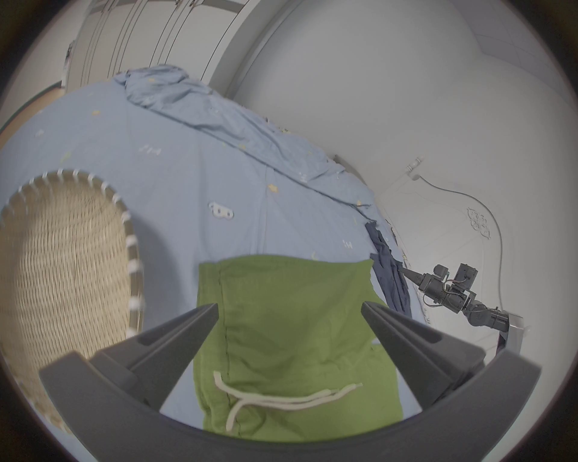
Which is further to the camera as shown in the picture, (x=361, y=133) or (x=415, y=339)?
(x=361, y=133)

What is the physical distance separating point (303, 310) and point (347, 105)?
5.283 ft

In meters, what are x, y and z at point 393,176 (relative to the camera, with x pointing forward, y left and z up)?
(1.179, -0.915, 0.480)

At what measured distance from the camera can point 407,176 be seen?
3.477ft

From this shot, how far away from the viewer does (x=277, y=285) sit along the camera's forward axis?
244 mm

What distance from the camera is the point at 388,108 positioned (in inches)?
43.06

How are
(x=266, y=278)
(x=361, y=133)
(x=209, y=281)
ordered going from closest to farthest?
(x=209, y=281)
(x=266, y=278)
(x=361, y=133)

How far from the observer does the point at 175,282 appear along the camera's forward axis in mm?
168

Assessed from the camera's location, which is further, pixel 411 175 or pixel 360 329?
pixel 411 175

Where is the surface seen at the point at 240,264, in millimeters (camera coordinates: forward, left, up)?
(227, 75, -51)

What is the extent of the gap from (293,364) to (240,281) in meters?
0.14

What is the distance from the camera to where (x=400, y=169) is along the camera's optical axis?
114.4 centimetres

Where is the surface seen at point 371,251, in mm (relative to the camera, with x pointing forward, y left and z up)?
(609, -344, -84)

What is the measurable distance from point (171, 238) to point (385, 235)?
104.9cm

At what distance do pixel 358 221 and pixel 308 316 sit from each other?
0.59m

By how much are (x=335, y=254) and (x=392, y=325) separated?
375 millimetres

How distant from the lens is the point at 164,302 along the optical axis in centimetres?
14.6

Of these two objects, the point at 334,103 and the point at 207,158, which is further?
the point at 334,103

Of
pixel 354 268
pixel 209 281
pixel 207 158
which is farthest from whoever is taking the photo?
pixel 354 268

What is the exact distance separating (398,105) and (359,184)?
1.16 metres

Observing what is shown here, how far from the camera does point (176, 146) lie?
293 mm

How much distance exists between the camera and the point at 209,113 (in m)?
0.40

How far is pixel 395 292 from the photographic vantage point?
51.8 cm
